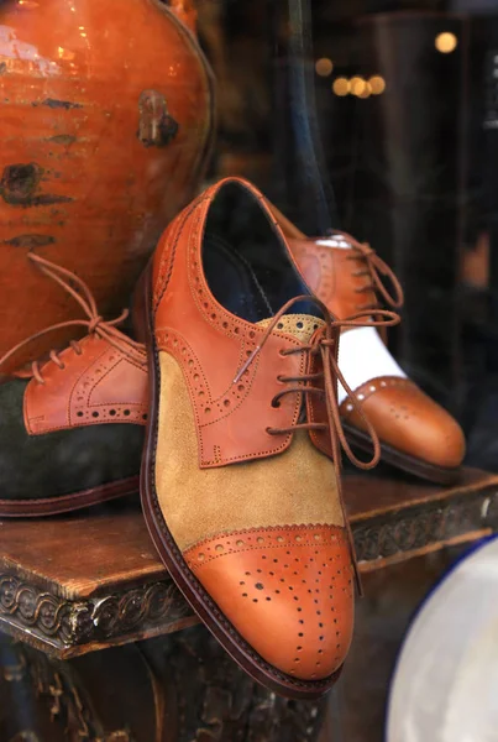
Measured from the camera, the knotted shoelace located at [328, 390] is 78.0 cm away.
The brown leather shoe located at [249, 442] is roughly 9.8 cm across.
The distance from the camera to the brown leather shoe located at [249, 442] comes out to 77.8 cm.
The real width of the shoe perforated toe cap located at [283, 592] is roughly 8.3 cm.
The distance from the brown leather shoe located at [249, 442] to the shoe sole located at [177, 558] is 6.8 cm.
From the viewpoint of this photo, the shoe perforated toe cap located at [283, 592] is 74.7 cm away.
